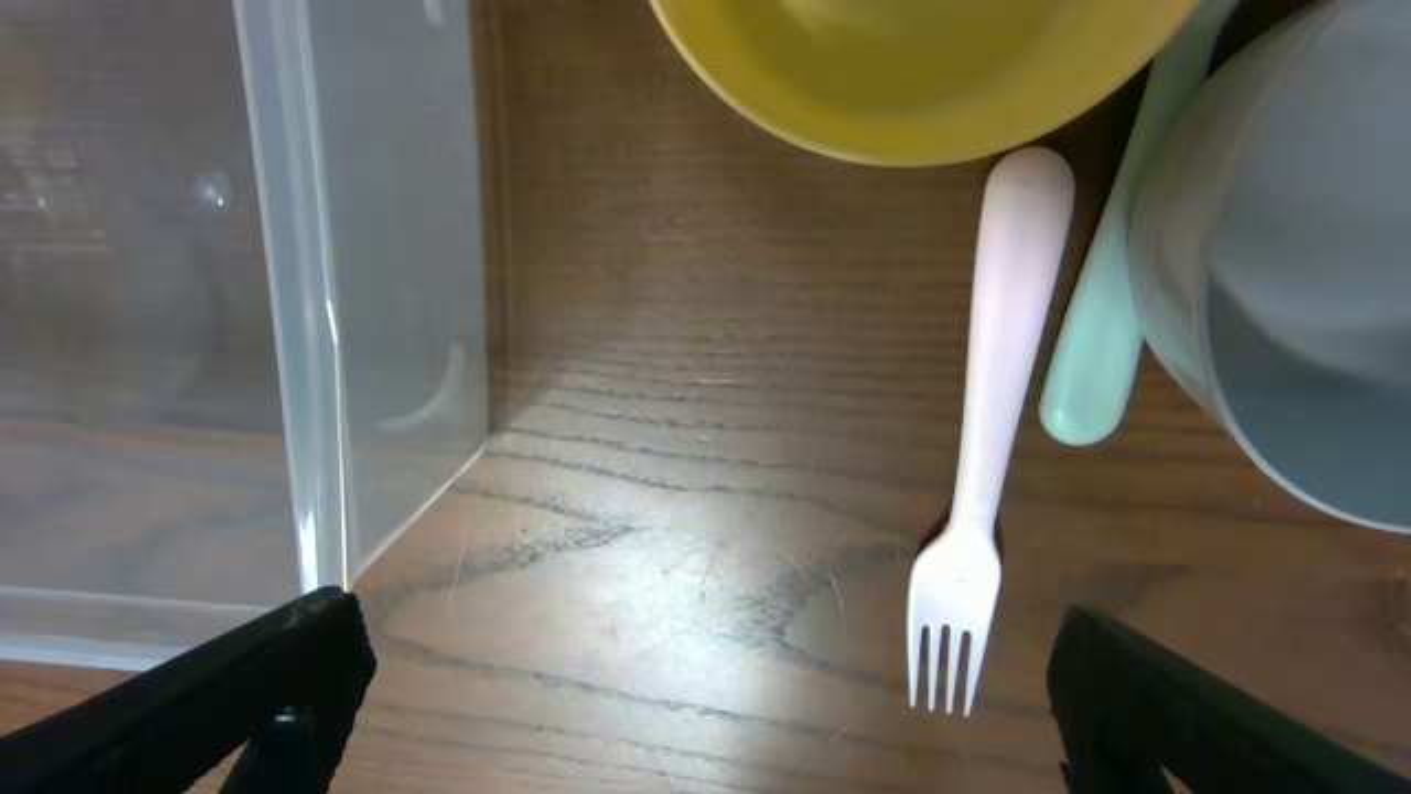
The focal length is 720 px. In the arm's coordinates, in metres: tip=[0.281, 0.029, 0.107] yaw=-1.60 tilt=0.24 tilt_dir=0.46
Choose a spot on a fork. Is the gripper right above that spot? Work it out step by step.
Fork: at (1026, 210)
Spot straight below the gripper: (748, 426)
Gap right in the picture ~ 0.070 m
Gap up in the picture ~ 0.061 m
Picture right, in the arm's axes = (cos(yaw), sin(yaw)) = (cos(-1.60), sin(-1.60)) = (-0.029, -1.000)
Picture up, in the arm's axes = (-sin(yaw), cos(yaw)) = (1.000, -0.029)
Move = gap right * picture right + gap up * picture up = 0.070 * (-0.029, -1.000) + 0.061 * (1.000, -0.029) = (0.059, -0.072) m
Target = tip + move = (0.281, 0.029) + (0.059, -0.072) = (0.340, -0.043) m
Length of the move = sqrt(0.059**2 + (-0.072)**2) = 0.093 m
Lined up (within 0.02 m)? 0.093 >= 0.02, so no
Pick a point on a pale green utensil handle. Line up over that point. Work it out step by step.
Pale green utensil handle: at (1085, 398)
Spot straight below the gripper: (748, 426)
Gap right in the picture ~ 0.091 m
Gap up in the picture ~ 0.014 m
Picture right, in the arm's axes = (cos(yaw), sin(yaw)) = (cos(-1.60), sin(-1.60)) = (-0.029, -1.000)
Picture up, in the arm's axes = (-sin(yaw), cos(yaw)) = (1.000, -0.029)
Move = gap right * picture right + gap up * picture up = 0.091 * (-0.029, -1.000) + 0.014 * (1.000, -0.029) = (0.011, -0.091) m
Target = tip + move = (0.281, 0.029) + (0.011, -0.091) = (0.292, -0.062) m
Length of the move = sqrt(0.011**2 + (-0.091)**2) = 0.092 m
Lined up before moving (within 0.02 m)? 0.092 >= 0.02, so no
